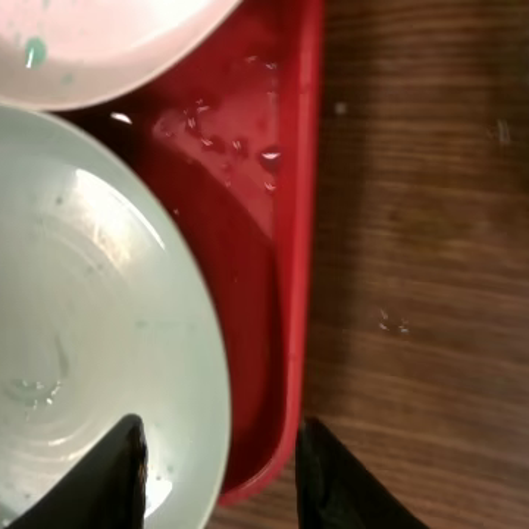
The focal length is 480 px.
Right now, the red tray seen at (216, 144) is 9 centimeters from the gripper tips.
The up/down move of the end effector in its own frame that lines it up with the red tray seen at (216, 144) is 4 centimeters up.
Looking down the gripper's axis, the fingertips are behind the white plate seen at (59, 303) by 8 centimeters.
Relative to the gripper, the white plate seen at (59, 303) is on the left.
